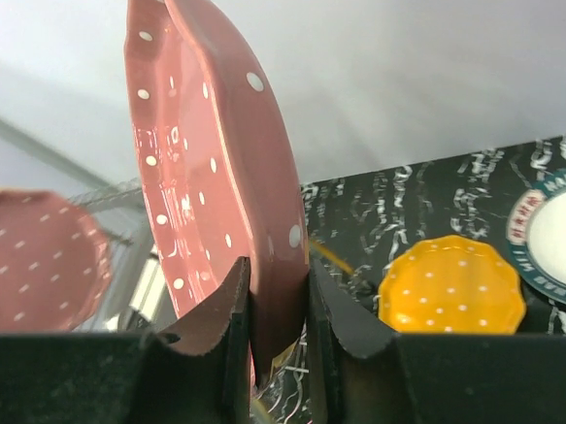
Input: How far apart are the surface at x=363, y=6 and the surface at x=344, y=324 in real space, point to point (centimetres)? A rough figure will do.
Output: 48cm
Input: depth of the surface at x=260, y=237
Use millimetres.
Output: 109mm
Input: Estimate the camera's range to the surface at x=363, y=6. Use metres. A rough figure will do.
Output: 0.46m
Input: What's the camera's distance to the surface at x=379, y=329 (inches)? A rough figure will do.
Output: 3in
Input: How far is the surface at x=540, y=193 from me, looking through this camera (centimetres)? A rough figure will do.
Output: 53cm
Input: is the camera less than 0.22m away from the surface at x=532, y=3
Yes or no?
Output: no
